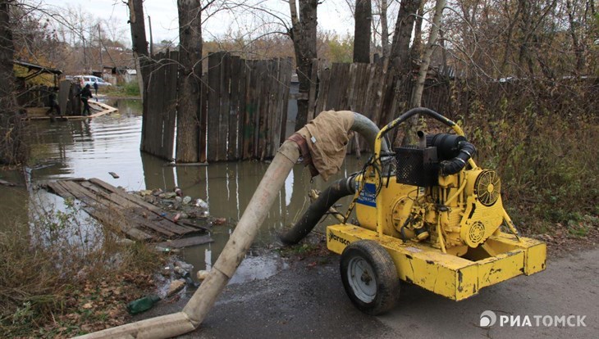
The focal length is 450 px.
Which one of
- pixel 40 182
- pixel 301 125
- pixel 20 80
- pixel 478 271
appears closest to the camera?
pixel 478 271

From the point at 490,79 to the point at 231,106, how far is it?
5485 mm

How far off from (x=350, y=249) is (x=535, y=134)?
5.24m

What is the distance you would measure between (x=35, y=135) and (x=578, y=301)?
12.4 metres

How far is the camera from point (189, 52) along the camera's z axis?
1006 centimetres

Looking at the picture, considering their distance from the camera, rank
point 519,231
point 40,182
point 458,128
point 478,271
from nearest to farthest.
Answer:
point 478,271 < point 458,128 < point 519,231 < point 40,182

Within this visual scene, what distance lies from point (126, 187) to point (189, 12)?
4046mm

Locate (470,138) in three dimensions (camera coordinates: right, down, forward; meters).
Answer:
(2.85, -0.51, 7.56)

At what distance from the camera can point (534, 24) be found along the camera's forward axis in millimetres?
9305

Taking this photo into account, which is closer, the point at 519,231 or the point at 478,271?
the point at 478,271

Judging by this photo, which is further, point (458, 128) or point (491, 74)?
point (491, 74)

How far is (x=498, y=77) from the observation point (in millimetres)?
8648

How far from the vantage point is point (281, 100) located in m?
10.8

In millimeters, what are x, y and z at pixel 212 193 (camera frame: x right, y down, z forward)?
(-1614, 447, 8391)

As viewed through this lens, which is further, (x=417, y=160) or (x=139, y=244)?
(x=139, y=244)

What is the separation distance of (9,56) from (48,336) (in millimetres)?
8270

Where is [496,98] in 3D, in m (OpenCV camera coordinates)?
(3.51, -1.27, 8.12)

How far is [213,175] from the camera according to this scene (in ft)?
31.7

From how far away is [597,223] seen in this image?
6461 millimetres

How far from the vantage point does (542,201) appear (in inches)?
272

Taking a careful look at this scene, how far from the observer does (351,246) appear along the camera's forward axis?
408cm

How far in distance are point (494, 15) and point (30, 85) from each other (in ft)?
67.0

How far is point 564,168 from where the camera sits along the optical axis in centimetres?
726
